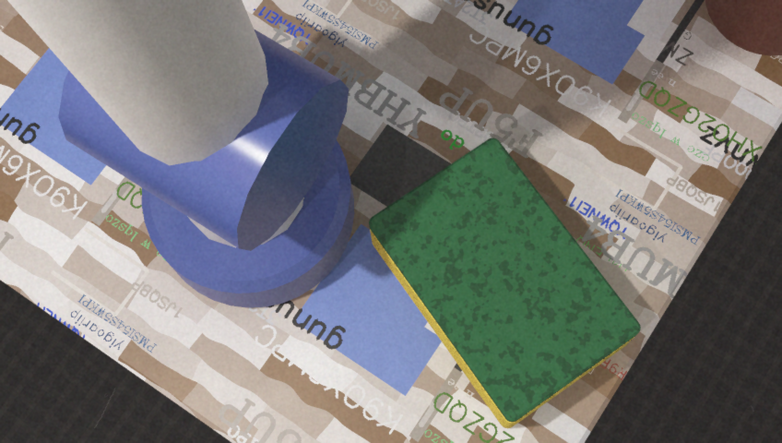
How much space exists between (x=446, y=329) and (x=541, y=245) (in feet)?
0.163

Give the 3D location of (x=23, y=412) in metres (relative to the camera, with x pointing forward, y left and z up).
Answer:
(1.091, 0.361, -0.187)

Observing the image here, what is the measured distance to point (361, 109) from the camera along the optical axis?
0.483 m

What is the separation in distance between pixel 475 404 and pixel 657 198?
117mm

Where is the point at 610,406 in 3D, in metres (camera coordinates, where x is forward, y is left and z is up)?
(1.077, -0.214, -0.180)

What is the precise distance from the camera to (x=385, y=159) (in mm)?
476

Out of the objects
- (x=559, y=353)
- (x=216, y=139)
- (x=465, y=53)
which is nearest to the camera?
(x=216, y=139)

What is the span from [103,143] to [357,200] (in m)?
0.147

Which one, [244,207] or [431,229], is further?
[431,229]

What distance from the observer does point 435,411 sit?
17.54 inches

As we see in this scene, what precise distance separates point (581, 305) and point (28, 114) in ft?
0.829

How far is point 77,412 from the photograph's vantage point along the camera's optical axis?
3.574 feet

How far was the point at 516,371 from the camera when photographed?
0.418 meters

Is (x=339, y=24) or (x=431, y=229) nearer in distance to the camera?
(x=431, y=229)

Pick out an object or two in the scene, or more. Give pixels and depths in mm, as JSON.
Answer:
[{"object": "sponge", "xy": [502, 281], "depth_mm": 428}]

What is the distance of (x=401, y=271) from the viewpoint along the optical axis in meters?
0.433

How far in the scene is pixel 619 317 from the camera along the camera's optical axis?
42.3 centimetres

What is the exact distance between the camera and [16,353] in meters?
1.107
